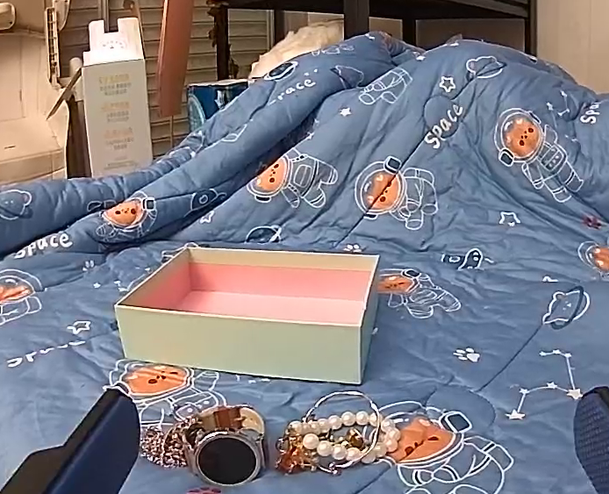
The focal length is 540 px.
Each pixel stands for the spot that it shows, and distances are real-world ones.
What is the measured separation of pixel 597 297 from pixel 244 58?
6.340 feet

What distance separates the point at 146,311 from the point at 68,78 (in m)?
1.411

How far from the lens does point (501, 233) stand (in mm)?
635

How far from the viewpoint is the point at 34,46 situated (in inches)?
57.85

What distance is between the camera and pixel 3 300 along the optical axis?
508 mm

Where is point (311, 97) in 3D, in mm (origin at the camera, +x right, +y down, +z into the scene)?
(9, -217, 768)

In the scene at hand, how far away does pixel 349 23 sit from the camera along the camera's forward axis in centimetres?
97.6

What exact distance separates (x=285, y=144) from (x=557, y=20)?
1.131 metres

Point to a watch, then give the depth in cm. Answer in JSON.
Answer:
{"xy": [226, 448], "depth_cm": 30.2}

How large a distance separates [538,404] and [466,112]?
1.430 feet

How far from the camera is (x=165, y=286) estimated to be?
0.511 m

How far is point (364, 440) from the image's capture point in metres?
0.337

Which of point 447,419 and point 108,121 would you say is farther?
point 108,121

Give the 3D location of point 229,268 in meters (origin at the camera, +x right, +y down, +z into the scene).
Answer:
(-0.077, 0.022, 0.552)

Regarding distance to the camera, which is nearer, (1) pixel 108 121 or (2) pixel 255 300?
(2) pixel 255 300

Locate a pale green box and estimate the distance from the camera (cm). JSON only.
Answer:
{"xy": [251, 323], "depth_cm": 39.5}

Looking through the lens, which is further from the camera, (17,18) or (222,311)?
(17,18)

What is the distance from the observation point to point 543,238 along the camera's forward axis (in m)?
0.616

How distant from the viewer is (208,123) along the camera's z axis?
32.58 inches

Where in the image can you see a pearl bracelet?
(347,435)

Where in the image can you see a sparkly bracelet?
[163,446]
